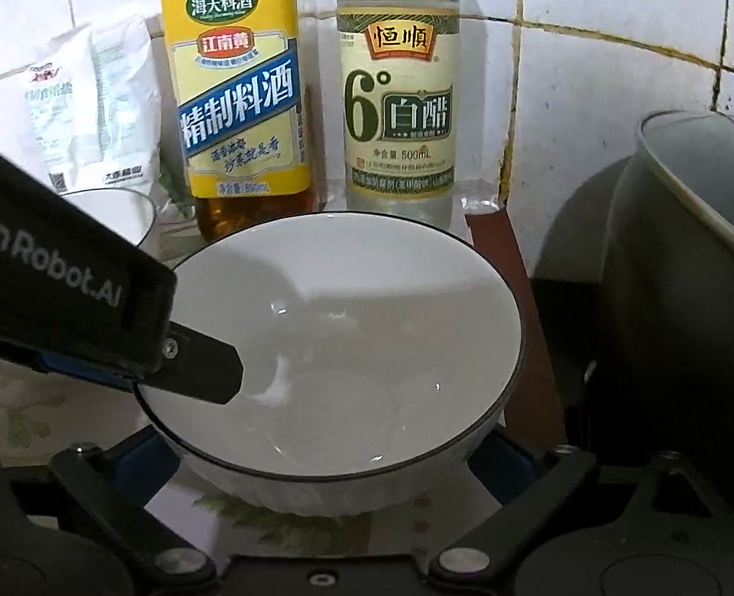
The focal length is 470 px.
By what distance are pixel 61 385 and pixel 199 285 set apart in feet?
0.335

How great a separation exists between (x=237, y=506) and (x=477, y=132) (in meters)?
0.259

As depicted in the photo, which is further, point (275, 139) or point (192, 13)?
point (275, 139)

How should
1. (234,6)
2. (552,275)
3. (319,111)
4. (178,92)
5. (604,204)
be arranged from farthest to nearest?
(552,275), (604,204), (319,111), (178,92), (234,6)

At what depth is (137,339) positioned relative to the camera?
7.0cm

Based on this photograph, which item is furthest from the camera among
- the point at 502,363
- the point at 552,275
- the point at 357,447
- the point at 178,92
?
the point at 552,275

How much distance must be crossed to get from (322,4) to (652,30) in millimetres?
211

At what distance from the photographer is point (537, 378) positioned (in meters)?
0.194

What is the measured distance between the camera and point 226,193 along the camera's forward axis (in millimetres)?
268

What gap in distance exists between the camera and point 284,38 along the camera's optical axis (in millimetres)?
220

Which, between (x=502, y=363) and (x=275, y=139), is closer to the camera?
(x=502, y=363)

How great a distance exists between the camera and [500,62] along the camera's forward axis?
0.267 meters

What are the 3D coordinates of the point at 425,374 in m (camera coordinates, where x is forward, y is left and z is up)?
(0.156, -0.019, -0.025)

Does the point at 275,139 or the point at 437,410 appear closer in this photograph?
the point at 437,410

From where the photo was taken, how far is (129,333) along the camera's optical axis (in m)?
0.068

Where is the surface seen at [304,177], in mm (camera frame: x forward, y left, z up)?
(269, 35, 70)

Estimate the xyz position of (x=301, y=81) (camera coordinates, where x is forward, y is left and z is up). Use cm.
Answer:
(23.7, 3.3, 11.6)

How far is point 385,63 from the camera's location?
217 mm

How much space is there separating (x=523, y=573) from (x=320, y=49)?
0.269 m

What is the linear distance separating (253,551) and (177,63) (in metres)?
0.237

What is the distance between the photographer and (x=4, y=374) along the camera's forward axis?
0.193m

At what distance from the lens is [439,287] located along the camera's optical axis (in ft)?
0.538

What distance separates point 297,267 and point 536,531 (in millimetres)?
134
